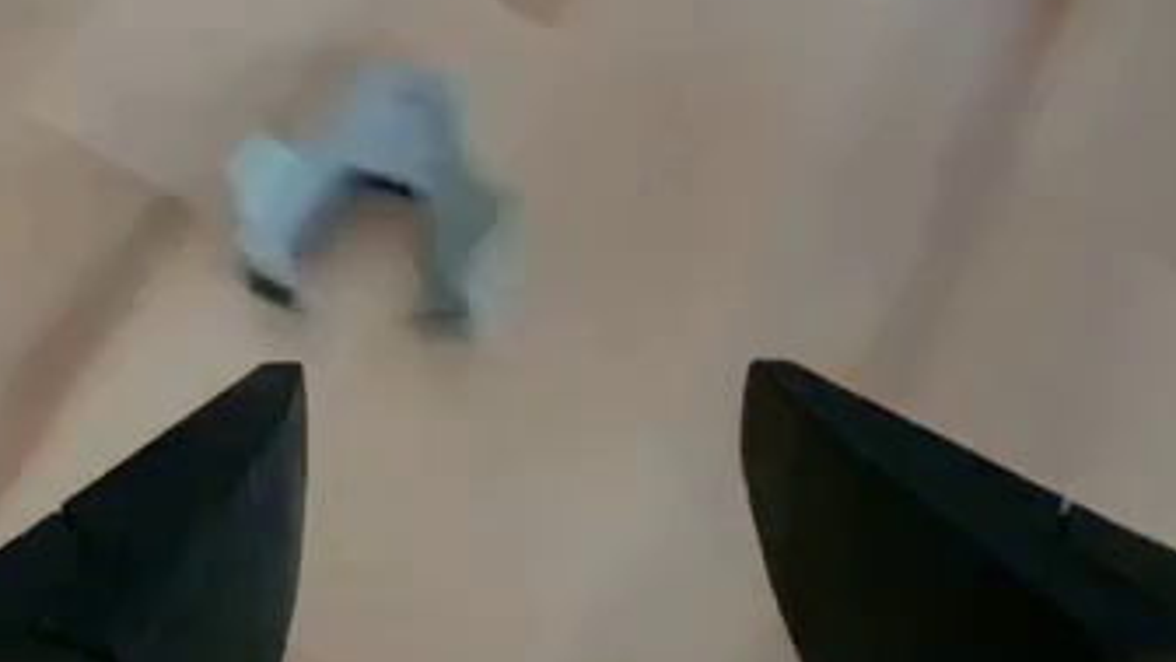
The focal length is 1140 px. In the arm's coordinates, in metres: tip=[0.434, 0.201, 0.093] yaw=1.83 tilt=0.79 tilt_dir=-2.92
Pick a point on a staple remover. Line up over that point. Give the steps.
Staple remover: at (393, 134)
Where the gripper would land: (476, 551)
Offset right in the image: about -0.016 m
Offset up in the image: about 0.072 m
Image right, in the arm's axes = (cos(yaw), sin(yaw)) = (cos(1.83), sin(1.83)) = (-0.256, 0.967)
Image up, in the arm's axes = (-sin(yaw), cos(yaw)) = (-0.967, -0.256)
Move = offset right * image right + offset up * image up = -0.016 * (-0.256, 0.967) + 0.072 * (-0.967, -0.256) = (-0.066, -0.034) m
Target = tip + move = (0.434, 0.201) + (-0.066, -0.034) = (0.368, 0.167) m
Length of the move = sqrt((-0.066)^2 + (-0.034)^2) = 0.074 m
Lined up before moving (within 0.02 m)? 0.074 >= 0.02, so no
